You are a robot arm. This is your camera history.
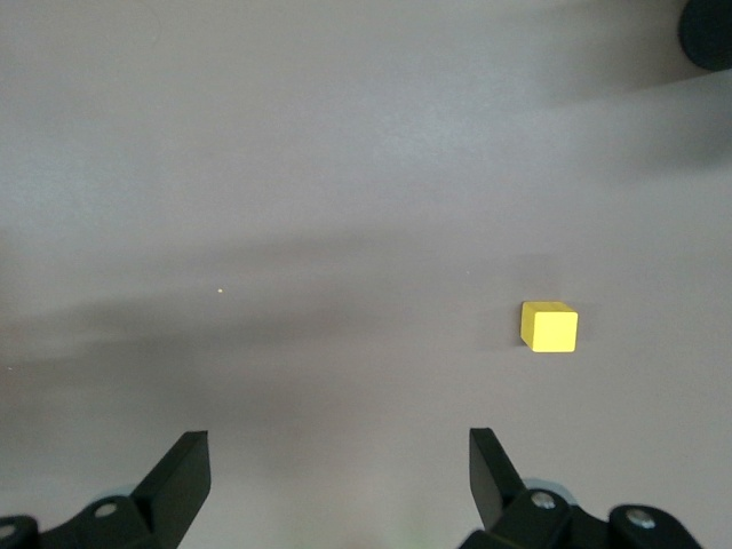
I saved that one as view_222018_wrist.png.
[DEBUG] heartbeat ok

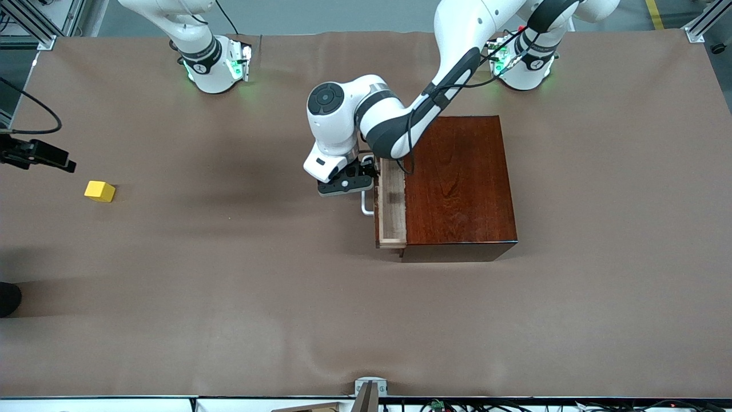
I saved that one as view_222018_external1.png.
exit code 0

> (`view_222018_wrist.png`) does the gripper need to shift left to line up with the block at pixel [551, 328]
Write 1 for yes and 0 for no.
0
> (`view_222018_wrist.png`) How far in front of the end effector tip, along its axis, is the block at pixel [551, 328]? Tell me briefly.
Estimated 34.4 centimeters.
